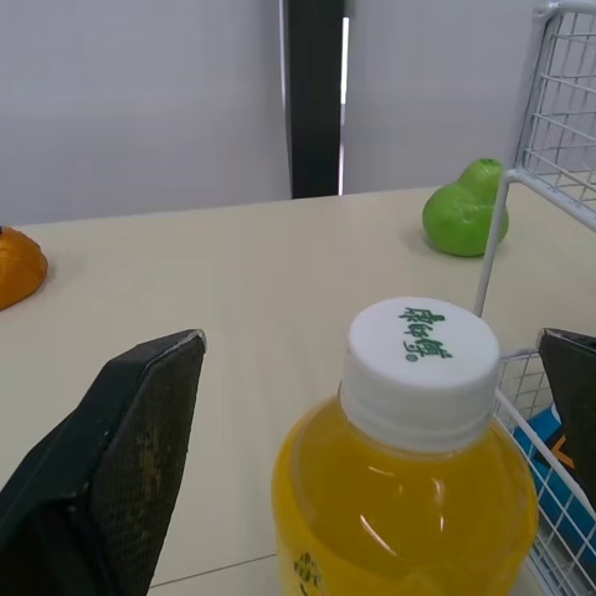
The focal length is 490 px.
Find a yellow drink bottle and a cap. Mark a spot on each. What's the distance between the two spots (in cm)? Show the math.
Yellow drink bottle: at (406, 497), depth ≈ 9.3 cm
Cap: at (422, 354), depth ≈ 8.6 cm
Gap across the image ≈ 2.8 cm
Depth gap = 9.3 - 8.6 = 0.7 cm
Total distance = √(gap across the image² + depth gap²) = √(2.8² + 0.7²) = 2.9 cm
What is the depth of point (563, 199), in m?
0.159
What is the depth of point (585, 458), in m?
0.085
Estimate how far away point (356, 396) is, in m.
0.089
